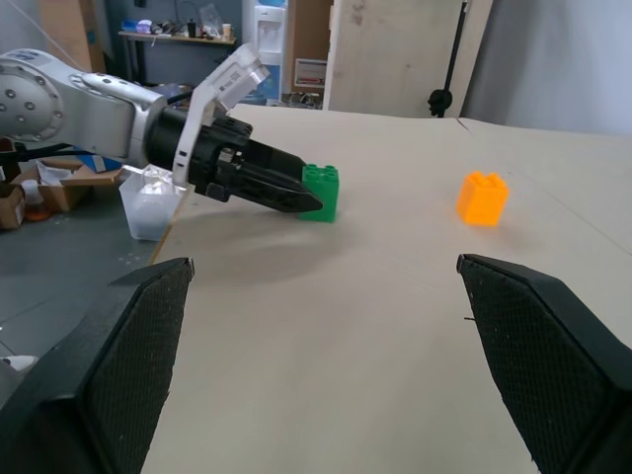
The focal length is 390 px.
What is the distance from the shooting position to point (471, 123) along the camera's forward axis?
704 mm

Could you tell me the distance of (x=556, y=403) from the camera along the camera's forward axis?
0.066 metres

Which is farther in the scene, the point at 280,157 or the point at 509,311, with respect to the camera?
the point at 280,157

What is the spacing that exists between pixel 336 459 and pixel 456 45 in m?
1.118

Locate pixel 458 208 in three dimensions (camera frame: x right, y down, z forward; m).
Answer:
(0.143, -0.026, 0.373)

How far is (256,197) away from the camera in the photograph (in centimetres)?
29.8

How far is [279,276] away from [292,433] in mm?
114

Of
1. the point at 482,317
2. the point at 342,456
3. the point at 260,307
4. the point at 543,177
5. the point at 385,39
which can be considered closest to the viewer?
the point at 482,317

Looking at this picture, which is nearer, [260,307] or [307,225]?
[260,307]

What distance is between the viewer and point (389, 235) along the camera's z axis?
1.078 feet

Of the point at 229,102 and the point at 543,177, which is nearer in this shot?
the point at 229,102

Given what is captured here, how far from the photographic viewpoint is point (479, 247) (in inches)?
12.75

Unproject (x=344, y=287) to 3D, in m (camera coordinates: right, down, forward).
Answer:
(0.023, 0.035, 0.262)

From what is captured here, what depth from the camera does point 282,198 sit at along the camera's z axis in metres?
0.300

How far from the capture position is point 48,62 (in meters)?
0.268

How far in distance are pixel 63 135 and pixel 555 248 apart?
402 millimetres

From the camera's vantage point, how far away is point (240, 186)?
290 mm

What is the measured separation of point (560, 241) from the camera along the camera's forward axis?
346 mm

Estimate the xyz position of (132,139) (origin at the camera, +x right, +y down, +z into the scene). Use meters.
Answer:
(-0.132, -0.071, 0.288)

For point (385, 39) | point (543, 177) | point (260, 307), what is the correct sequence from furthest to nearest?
point (385, 39) → point (543, 177) → point (260, 307)

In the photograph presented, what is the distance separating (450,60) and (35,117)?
1055mm

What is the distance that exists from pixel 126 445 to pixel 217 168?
0.237 m
